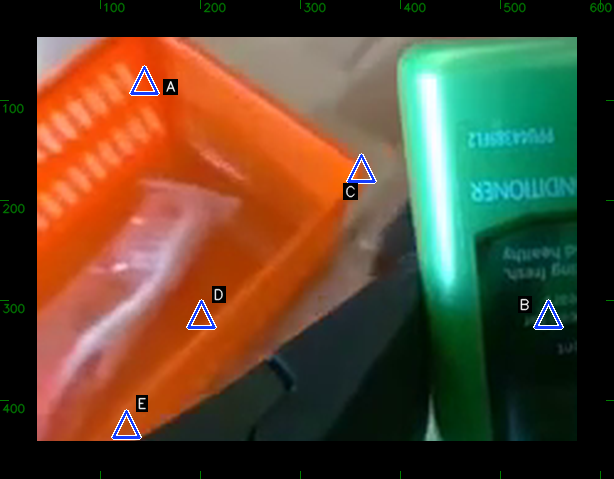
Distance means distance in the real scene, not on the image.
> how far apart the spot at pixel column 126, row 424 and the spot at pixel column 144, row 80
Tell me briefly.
About 13.4 cm.
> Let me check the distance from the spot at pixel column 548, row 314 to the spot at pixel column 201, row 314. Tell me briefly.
23.7 cm or so.
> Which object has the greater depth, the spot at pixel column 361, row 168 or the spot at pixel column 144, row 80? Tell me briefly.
The spot at pixel column 144, row 80 is more distant.
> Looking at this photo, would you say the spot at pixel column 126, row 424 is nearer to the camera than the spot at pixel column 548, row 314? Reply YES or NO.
NO
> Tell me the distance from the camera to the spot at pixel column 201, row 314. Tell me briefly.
31.1 cm.
